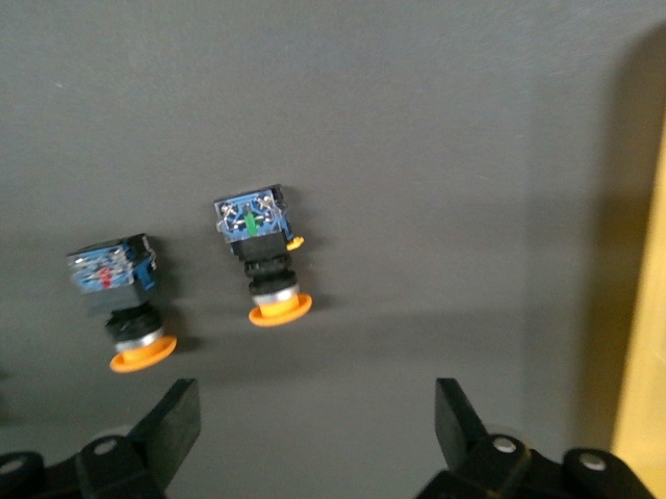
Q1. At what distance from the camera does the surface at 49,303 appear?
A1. 10.6 in.

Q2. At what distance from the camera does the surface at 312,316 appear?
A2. 10.7 in.

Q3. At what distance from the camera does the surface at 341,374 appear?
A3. 11.2 in.

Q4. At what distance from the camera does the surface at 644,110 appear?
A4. 9.0 in.

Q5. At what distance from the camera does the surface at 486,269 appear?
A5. 10.2 in.

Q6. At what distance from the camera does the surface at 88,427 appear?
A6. 11.7 in.

